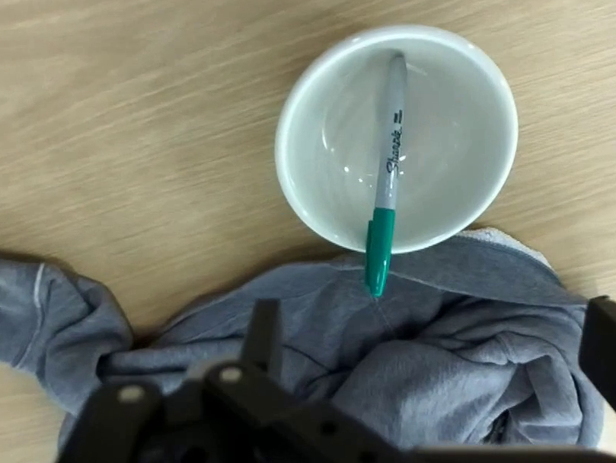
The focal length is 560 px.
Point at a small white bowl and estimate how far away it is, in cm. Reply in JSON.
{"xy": [442, 149], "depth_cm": 35.5}
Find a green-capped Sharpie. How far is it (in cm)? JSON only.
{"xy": [388, 180], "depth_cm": 32.6}
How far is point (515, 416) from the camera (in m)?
0.421
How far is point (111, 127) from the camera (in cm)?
34.7
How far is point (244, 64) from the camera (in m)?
0.331
